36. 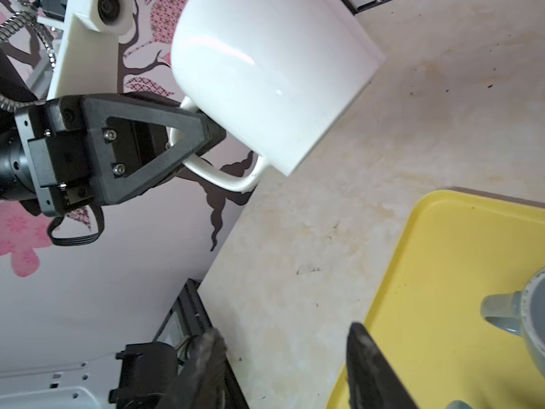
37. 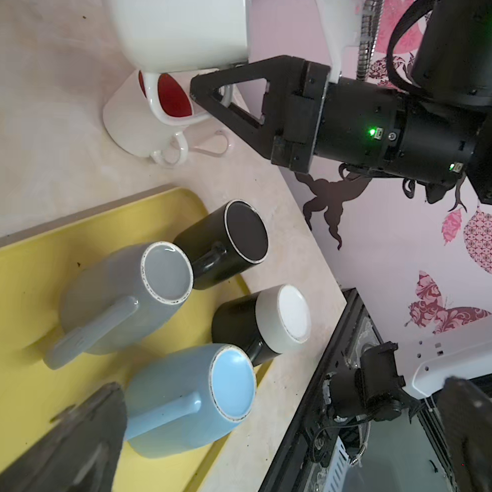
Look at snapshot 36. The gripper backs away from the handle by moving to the left.
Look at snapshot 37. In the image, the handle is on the left.
